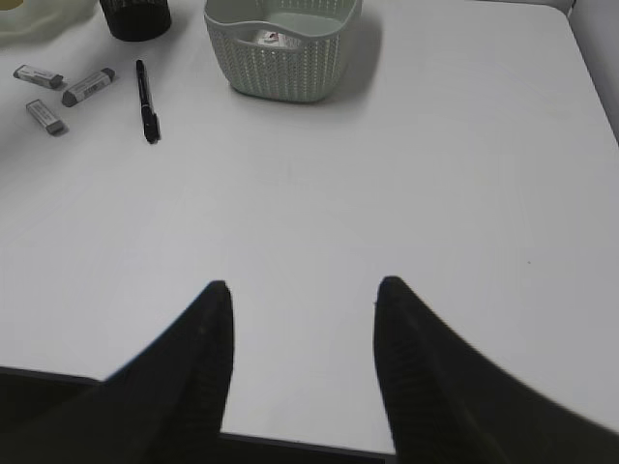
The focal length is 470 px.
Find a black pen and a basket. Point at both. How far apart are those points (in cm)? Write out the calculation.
Black pen: at (149, 118), depth: about 48.9 cm
Basket: at (284, 50), depth: about 45.2 cm
Difference across the image: about 15.2 cm
Depth difference = 48.9 - 45.2 = 3.7 cm
Distance = sqrt(difference across the image^2 + depth difference^2) = sqrt(15.2^2 + 3.7^2) = 15.6 cm
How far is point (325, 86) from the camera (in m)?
0.497
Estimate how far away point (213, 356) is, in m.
0.095
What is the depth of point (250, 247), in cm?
39.9
